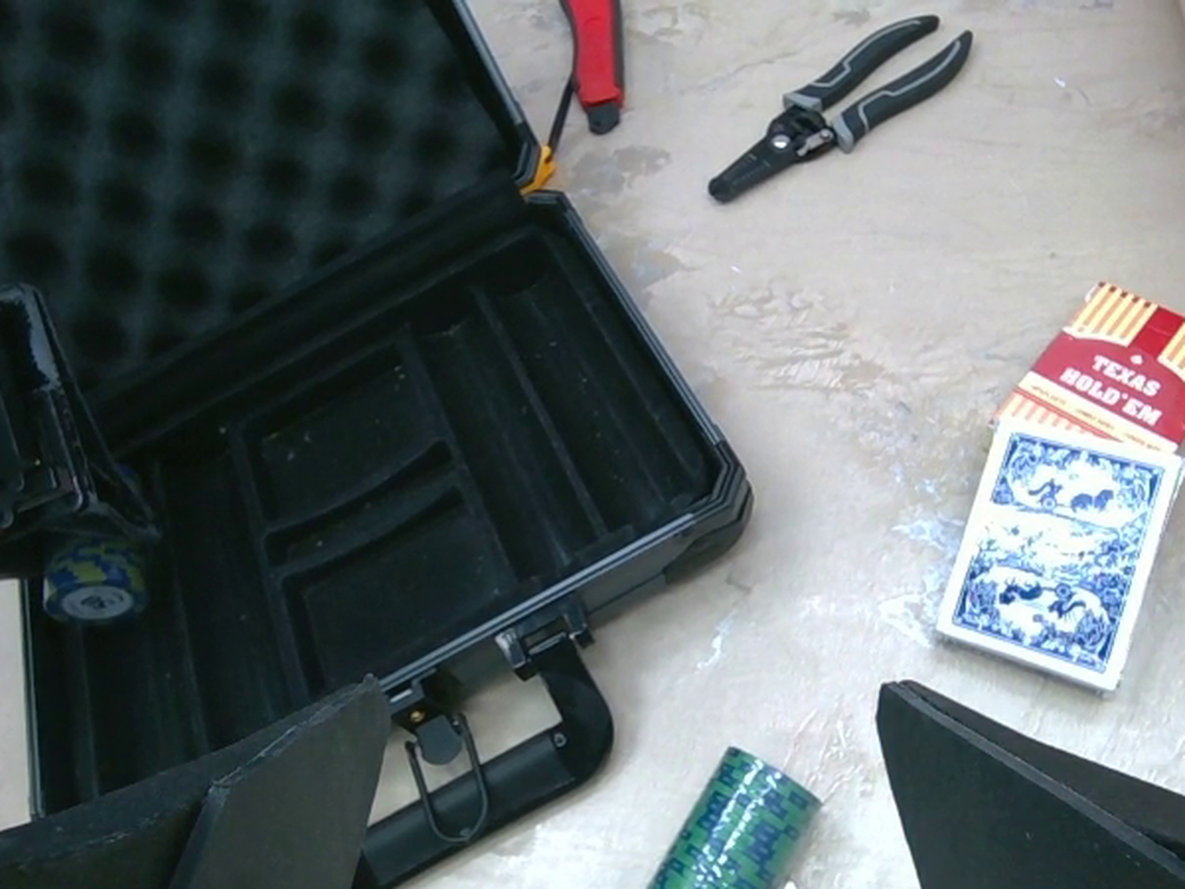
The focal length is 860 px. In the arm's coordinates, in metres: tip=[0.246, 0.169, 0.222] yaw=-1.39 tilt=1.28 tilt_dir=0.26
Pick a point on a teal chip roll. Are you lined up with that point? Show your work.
Teal chip roll: pixel (719, 878)
Spot straight below the gripper: (766, 839)
Gap right in the picture ≈ -0.016 m
Gap up in the picture ≈ -0.011 m
Picture right, in the arm's axes = (cos(yaw), sin(yaw)) = (cos(-1.39), sin(-1.39)) = (0.180, -0.984)
Picture up, in the arm's axes = (-sin(yaw), cos(yaw)) = (0.984, 0.180)
Move = gap right × picture right + gap up × picture up = -0.016 × (0.180, -0.984) + (-0.011) × (0.984, 0.180) = (-0.014, 0.014) m
Goal = tip + move = (0.246, 0.169) + (-0.014, 0.014) = (0.232, 0.183) m
Length of the move = √((-0.014)² + 0.014²) = 0.01980 m
Lined up (within 0.02 m)? 0.01980 < 0.02, so yes
